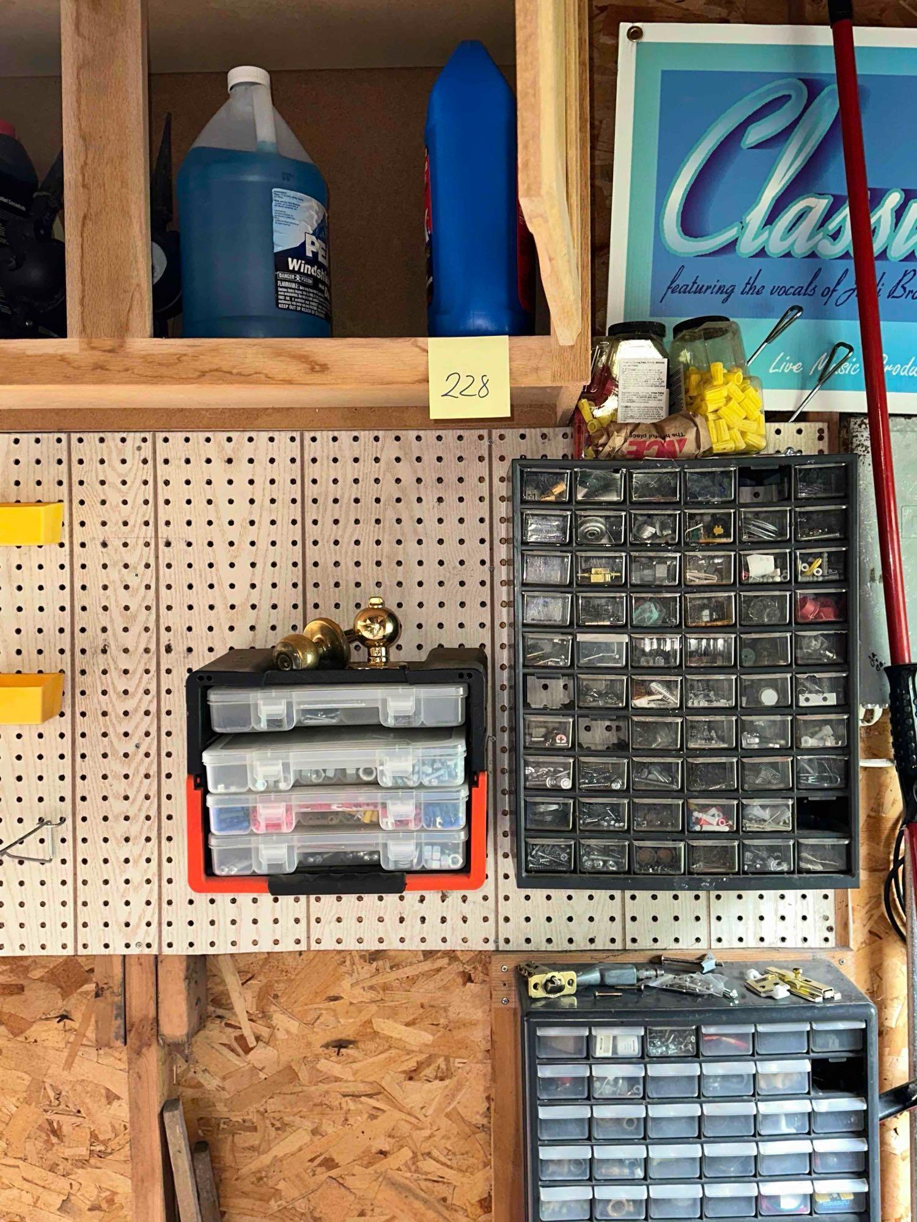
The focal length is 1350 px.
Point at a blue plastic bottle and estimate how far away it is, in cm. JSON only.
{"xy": [474, 203], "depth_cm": 134.1}
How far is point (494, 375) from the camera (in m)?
1.30
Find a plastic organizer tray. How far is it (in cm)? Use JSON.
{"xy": [334, 760], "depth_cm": 136.1}
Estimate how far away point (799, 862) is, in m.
1.43
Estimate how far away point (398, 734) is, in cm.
140.0
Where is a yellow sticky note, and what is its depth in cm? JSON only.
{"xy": [468, 376], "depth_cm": 130.6}
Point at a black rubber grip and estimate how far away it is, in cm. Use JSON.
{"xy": [336, 883], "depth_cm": 136.6}
